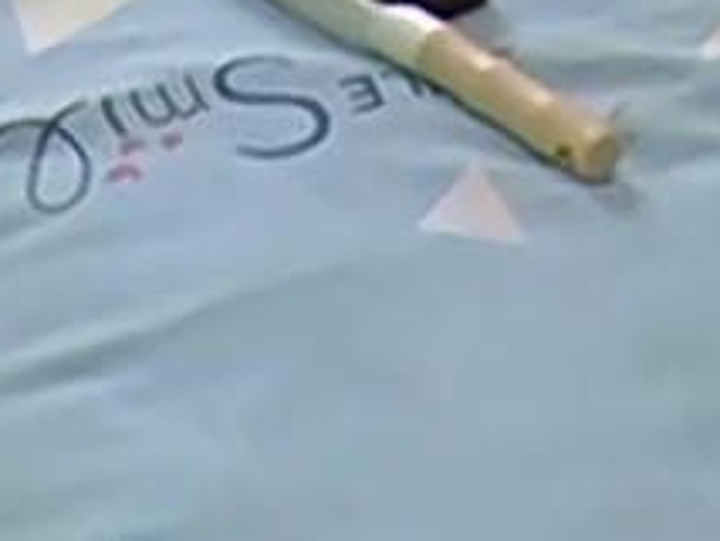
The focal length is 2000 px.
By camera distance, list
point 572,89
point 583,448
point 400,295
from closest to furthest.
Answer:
1. point 583,448
2. point 400,295
3. point 572,89

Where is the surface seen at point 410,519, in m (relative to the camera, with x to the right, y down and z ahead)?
(0.020, 0.097, 0.784)

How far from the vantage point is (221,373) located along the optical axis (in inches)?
34.06

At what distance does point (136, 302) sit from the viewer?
92.0cm

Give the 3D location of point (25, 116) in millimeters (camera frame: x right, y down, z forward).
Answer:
(-167, -78, 1028)

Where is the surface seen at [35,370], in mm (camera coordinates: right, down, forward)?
(-140, 43, 893)

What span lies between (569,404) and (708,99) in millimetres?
226

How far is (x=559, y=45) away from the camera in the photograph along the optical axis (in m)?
1.019

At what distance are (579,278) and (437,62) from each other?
0.564 feet

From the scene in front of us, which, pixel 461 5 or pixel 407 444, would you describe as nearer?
pixel 407 444

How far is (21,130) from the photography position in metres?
1.013

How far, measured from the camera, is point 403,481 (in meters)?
0.798

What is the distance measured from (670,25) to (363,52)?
16.1 centimetres

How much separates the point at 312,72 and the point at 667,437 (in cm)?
30.5

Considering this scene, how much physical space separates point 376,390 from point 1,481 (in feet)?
0.513

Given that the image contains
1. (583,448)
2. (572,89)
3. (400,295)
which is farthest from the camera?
(572,89)

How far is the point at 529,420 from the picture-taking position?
32.17 inches

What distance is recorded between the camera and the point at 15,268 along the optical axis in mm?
948

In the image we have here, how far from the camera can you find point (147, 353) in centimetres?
89.0

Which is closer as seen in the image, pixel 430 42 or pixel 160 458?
pixel 160 458

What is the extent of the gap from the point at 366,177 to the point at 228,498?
213 mm

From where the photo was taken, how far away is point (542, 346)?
0.853m

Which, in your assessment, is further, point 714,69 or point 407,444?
point 714,69
